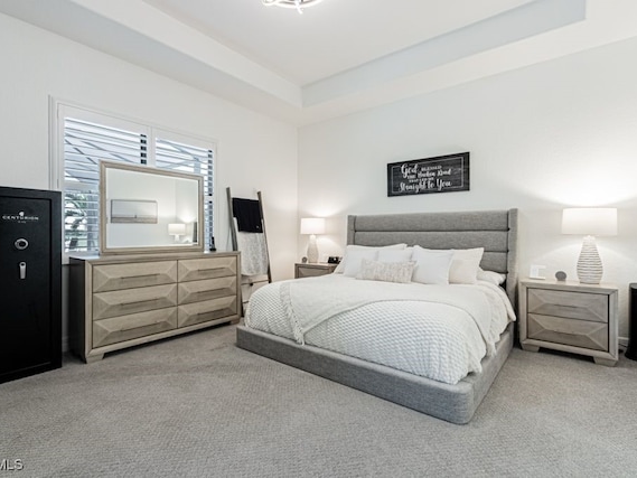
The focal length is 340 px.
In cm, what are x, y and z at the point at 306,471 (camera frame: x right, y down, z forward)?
(-6, 108, 158)

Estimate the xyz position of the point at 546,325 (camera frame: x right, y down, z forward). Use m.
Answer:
(2.04, 0.77, 3.15)

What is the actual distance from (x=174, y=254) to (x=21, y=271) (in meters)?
1.21

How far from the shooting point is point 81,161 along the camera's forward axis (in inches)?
122

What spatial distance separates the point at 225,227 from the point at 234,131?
1308 mm

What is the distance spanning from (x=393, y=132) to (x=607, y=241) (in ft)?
8.37

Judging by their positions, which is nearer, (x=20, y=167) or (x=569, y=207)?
(x=20, y=167)

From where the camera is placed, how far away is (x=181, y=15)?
307 centimetres

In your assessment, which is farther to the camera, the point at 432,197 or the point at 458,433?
the point at 432,197

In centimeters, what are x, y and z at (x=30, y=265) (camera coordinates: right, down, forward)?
(-220, 21, 250)

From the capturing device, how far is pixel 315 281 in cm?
330

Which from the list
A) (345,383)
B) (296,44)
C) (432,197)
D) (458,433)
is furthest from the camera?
(432,197)

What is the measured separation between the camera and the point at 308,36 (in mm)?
3446

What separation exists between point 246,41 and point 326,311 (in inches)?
114

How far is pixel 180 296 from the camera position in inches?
135

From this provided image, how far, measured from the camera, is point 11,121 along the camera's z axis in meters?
2.69

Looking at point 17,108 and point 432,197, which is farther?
point 432,197

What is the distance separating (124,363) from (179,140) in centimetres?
247

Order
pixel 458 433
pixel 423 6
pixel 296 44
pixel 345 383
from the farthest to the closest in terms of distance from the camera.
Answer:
pixel 296 44 → pixel 423 6 → pixel 345 383 → pixel 458 433

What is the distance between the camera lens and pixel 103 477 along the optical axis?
1.50m

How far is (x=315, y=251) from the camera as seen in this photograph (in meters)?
4.94

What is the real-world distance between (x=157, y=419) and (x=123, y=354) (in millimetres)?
1318

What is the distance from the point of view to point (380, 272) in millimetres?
3383
